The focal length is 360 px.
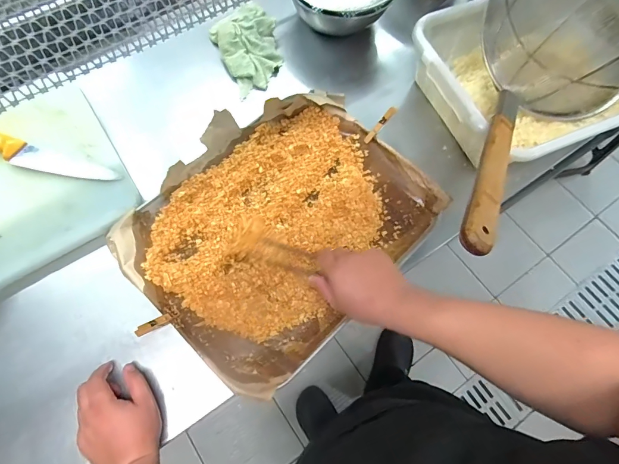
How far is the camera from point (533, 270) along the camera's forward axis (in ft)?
5.644

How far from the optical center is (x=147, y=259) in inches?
22.27

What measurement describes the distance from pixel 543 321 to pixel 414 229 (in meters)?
0.280

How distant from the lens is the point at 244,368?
0.521m

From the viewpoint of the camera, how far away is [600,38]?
82.9 cm

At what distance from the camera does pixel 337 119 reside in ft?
2.261

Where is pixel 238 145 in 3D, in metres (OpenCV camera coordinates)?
(-0.134, -0.160, 0.666)

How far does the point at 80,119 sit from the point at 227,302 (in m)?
0.464

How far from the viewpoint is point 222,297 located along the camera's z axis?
0.549m

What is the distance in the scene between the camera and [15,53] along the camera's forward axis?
23.4cm

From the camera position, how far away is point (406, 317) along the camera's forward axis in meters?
0.445

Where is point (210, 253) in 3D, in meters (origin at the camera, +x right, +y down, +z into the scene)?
(-0.162, 0.036, 0.579)

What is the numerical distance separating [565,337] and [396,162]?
1.280ft

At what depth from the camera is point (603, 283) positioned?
5.699ft

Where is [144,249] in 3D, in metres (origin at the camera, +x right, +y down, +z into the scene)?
(-0.271, 0.029, 0.575)

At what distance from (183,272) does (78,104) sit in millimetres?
430

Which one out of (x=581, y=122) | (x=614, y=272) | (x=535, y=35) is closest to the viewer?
(x=581, y=122)

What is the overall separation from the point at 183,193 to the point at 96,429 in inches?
14.47

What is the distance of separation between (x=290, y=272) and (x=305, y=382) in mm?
1000

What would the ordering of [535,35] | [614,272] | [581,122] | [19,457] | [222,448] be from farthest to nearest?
[614,272] → [222,448] → [535,35] → [581,122] → [19,457]

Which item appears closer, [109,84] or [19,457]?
[19,457]

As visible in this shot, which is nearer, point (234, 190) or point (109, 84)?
point (234, 190)

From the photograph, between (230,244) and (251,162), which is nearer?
(230,244)
